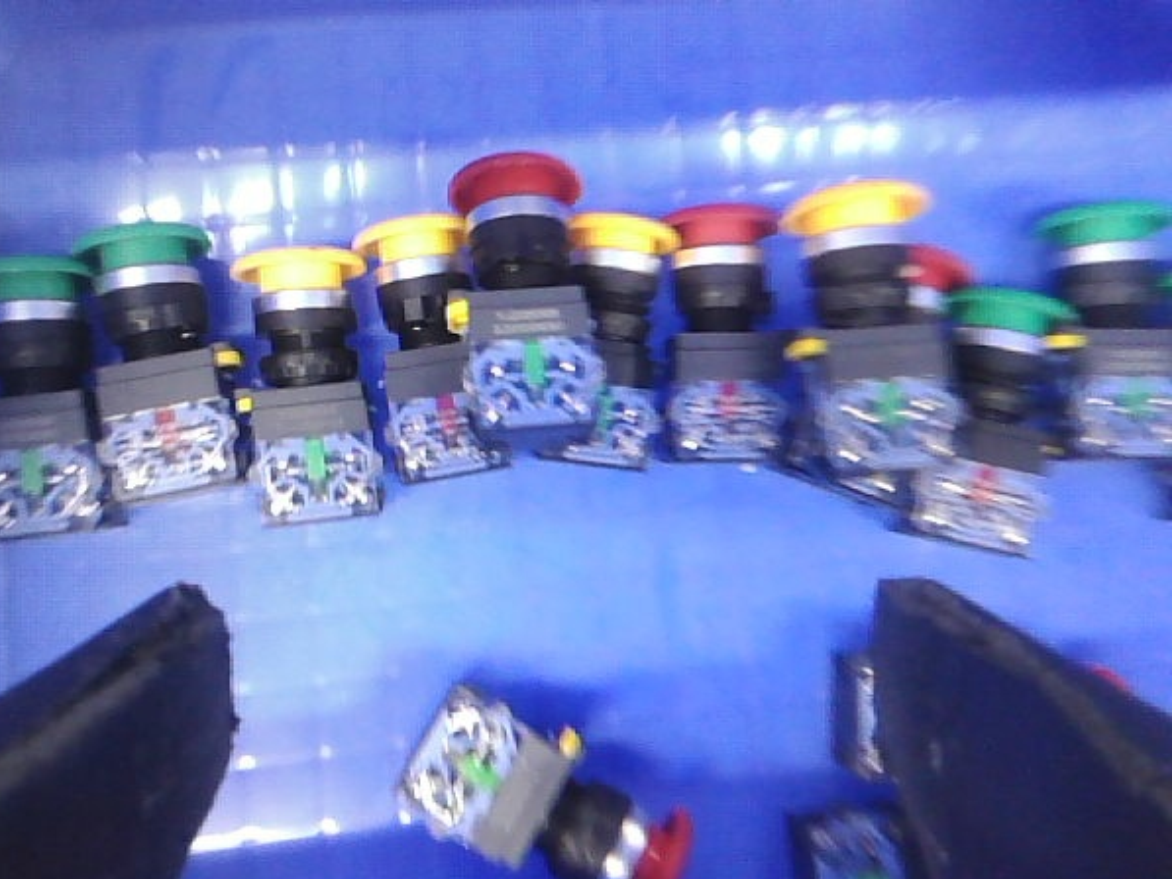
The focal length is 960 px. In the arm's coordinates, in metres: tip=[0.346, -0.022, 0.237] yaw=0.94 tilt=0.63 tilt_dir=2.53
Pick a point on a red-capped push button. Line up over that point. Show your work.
Red-capped push button: at (544, 797)
Spot straight below the gripper: (534, 702)
Error right in the image ≈ 0.004 m
Error up in the image ≈ -0.023 m
Image right, in the arm's axes = (cos(yaw), sin(yaw)) = (cos(0.94), sin(0.94)) = (0.590, 0.808)
Image up, in the arm's axes = (-sin(yaw), cos(yaw)) = (-0.808, 0.590)
Move = error right × image right + error up × image up = 0.004 × (0.590, 0.808) + (-0.023) × (-0.808, 0.590) = (0.021, -0.010) m
Goal = tip + move = (0.346, -0.022) + (0.021, -0.010) = (0.367, -0.032) m
Length of the move = √(0.021² + (-0.010)²) = 0.023 m
Lined up to begin with (within 0.02 m)? 0.023 ≥ 0.02, so no
